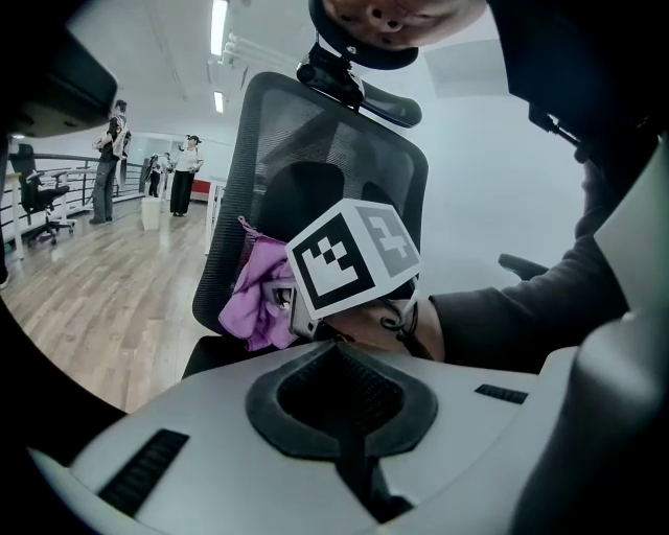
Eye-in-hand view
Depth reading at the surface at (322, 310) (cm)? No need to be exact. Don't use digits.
eleven centimetres

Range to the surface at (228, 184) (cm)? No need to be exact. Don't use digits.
nineteen centimetres

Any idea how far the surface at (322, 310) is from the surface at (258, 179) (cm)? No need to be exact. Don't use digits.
twenty-two centimetres

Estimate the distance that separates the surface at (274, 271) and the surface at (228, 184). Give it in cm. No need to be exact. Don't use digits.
fourteen centimetres

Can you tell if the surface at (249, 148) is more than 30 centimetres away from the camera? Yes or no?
no

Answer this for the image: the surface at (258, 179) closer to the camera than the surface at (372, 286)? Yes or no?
no

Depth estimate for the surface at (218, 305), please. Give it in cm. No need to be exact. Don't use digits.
twenty-three centimetres

